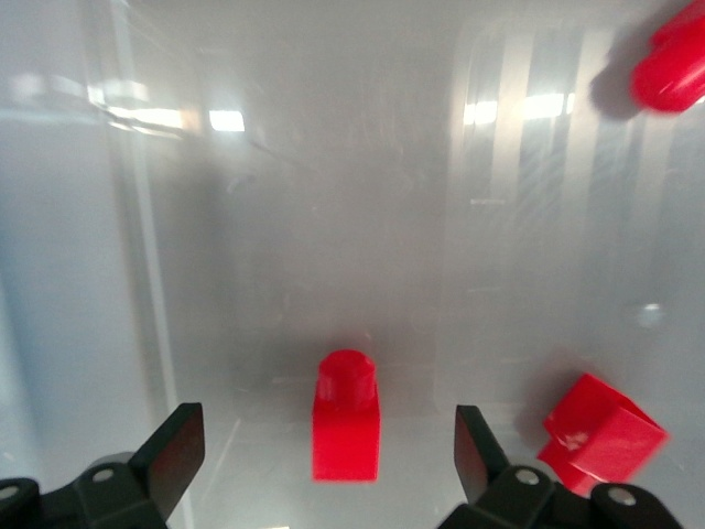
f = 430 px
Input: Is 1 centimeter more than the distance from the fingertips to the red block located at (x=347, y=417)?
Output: No.
